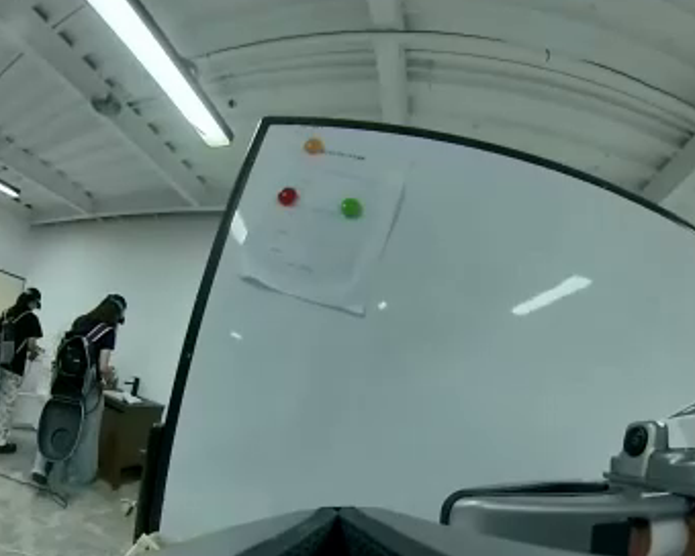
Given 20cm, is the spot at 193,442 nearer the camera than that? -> No
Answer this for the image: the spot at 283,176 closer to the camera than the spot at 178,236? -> Yes
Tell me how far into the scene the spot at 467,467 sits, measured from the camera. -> 33.5cm
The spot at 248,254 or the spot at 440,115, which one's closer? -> The spot at 248,254
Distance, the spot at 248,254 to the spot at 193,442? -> 29.5cm
